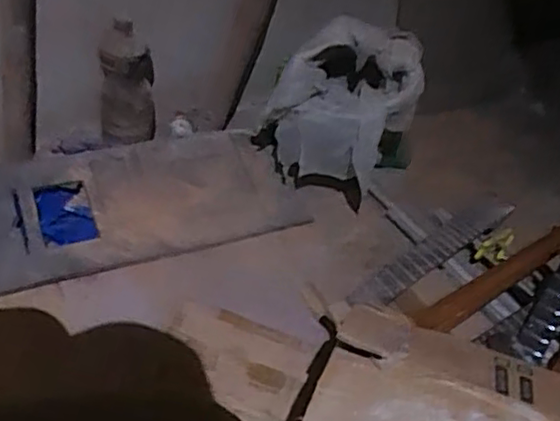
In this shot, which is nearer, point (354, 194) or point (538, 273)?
point (538, 273)

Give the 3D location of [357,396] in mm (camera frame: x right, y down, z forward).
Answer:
(75, 180, 639)

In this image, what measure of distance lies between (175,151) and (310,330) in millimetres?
461

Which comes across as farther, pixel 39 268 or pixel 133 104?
pixel 133 104

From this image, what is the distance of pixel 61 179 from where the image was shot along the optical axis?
127.4 centimetres

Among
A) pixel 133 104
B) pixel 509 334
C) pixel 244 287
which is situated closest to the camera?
pixel 509 334

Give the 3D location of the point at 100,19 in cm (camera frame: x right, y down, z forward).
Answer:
(-33.9, -36.1, 123.6)

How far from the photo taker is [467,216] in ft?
4.37

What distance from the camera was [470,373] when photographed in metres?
0.69

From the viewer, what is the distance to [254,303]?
1.18 m

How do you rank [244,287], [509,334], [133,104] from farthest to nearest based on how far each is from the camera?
[133,104] > [244,287] > [509,334]

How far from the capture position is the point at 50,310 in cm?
112.3

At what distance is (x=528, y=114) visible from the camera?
5.076 ft

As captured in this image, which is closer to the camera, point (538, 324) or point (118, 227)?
point (538, 324)

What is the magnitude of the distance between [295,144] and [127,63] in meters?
0.35

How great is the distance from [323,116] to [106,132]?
1.611 feet

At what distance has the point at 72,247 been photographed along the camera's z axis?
3.956ft

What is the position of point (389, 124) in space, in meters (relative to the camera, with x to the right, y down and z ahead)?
(0.209, -0.164, 1.243)

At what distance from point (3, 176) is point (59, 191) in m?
0.11

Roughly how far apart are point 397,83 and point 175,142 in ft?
1.55

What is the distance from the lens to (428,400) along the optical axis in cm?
64.3

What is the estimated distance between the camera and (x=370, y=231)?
4.339 feet

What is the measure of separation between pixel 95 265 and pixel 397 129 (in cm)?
61.4
